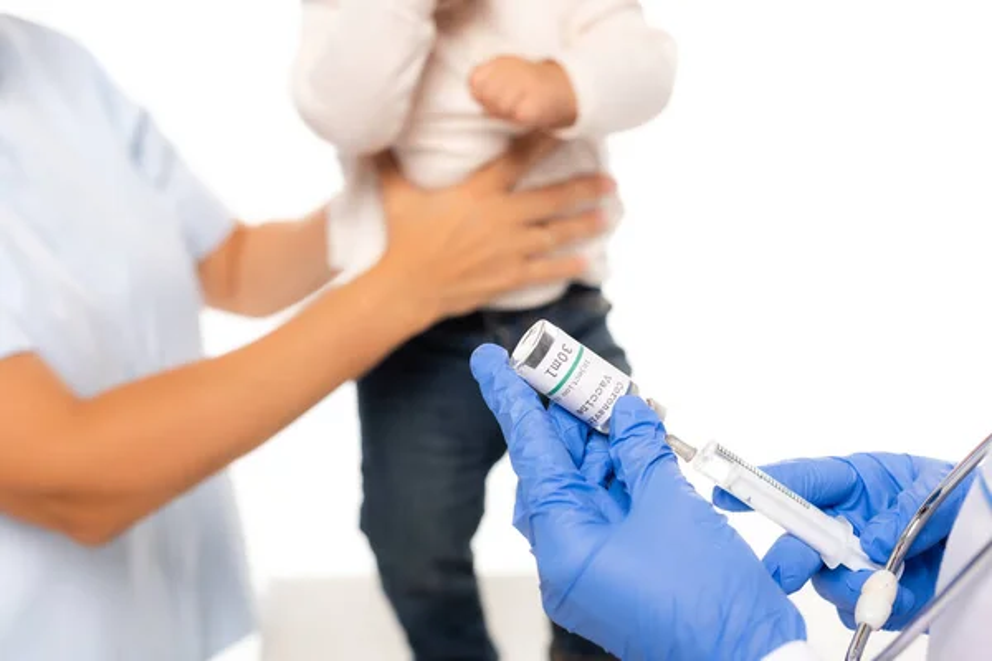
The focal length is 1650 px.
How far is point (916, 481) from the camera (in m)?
0.694
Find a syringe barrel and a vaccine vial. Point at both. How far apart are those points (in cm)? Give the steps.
Syringe barrel: pixel (782, 508), depth ≈ 64.1 cm
Vaccine vial: pixel (571, 374), depth ≈ 64.6 cm
Difference in the image plane ≈ 9.7 cm
Depth difference = 64.6 − 64.1 = 0.5 cm
Straight-line distance = √(difference in the image plane² + depth difference²) = √(9.7² + 0.5²) = 9.7 cm
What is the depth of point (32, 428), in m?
0.617
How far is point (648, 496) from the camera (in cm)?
62.0
